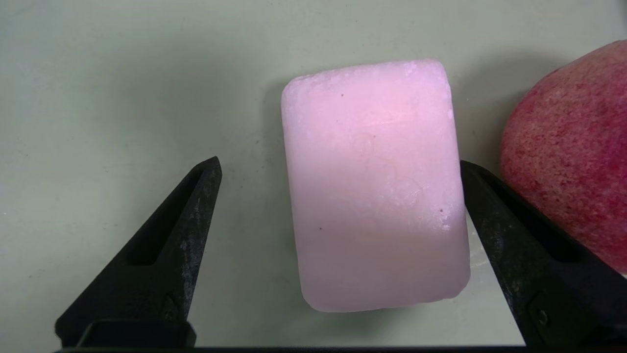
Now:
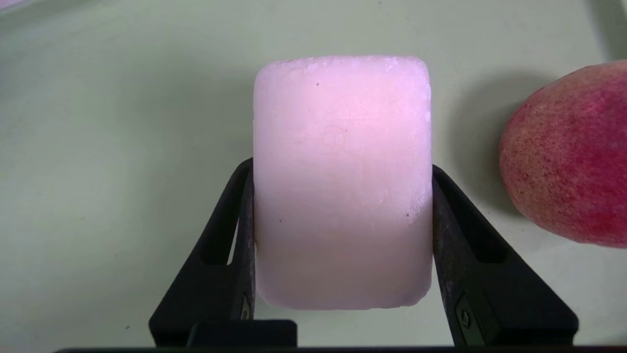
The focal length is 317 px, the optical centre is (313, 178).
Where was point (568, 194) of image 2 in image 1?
[595, 211]
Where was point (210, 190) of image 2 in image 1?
[148, 198]
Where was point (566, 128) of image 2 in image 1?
[594, 121]
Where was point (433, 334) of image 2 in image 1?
out of view
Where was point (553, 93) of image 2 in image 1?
[574, 75]
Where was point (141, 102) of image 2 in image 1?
[64, 90]
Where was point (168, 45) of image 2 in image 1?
[96, 20]
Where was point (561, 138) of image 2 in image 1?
[586, 135]
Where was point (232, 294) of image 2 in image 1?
on the gripper
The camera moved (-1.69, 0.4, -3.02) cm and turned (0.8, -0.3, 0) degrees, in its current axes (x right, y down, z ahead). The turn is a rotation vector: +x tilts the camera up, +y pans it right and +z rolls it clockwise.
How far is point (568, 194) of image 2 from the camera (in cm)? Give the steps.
In image 1: (595, 211)
Lens distortion: small
Without the rotation = (595, 211) rotated by (-0.8, 0.3, 0) degrees = (598, 216)
Parallax in x = 598 - 568 = 30 px
Pixels from centre = 598 - 313 = 285 px
Depth = (focal length * move right - pixels from centre * move ahead) / parallax = (317 * (-1.69) - 285 * (-3.02)) / 30 = (-535.73 - (-860.7)) / 30 = 324.97 / 30 = 10.8 cm
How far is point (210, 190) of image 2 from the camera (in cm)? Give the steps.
In image 1: (148, 198)
Lens distortion: small
Without the rotation = (148, 198) rotated by (-0.8, 0.3, 0) degrees = (150, 202)
Parallax in x = 150 - 210 = -60 px
Pixels from centre = 150 - 313 = -163 px
Depth = (focal length * move right - pixels from centre * move ahead) / parallax = (317 * (-1.69) - (-163) * (-3.02)) / (-60) = (-535.73 - 492.26) / (-60) = -1027.99 / (-60) = 17.1 cm
